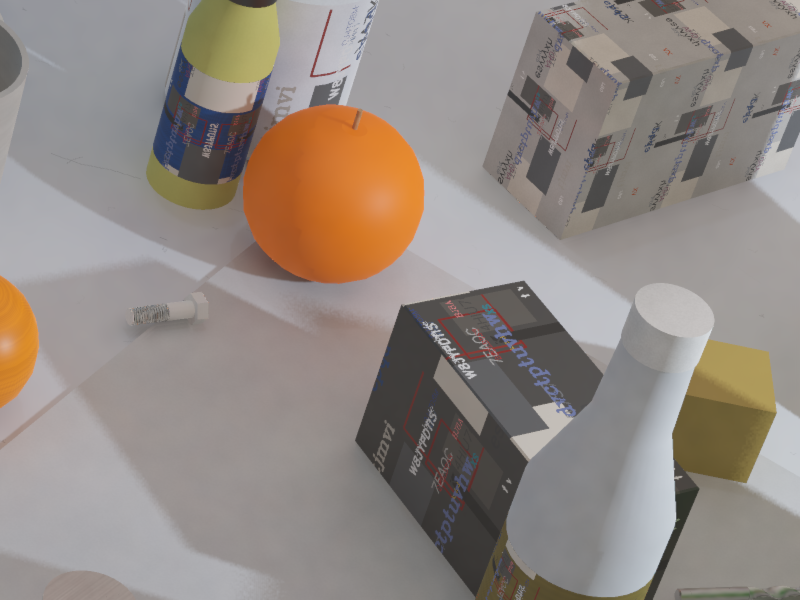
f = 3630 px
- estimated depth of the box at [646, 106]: 1.70 m
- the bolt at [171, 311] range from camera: 1.59 m
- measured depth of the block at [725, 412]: 1.59 m
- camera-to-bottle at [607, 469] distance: 1.33 m
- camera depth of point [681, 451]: 1.61 m
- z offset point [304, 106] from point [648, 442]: 0.36 m
